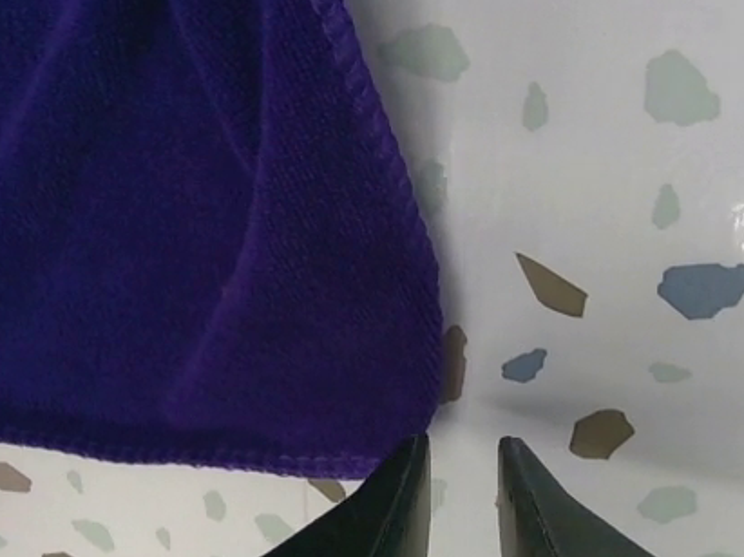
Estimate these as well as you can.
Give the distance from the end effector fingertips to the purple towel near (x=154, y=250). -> The fingertips are 8.4 centimeters from the purple towel near (x=154, y=250).
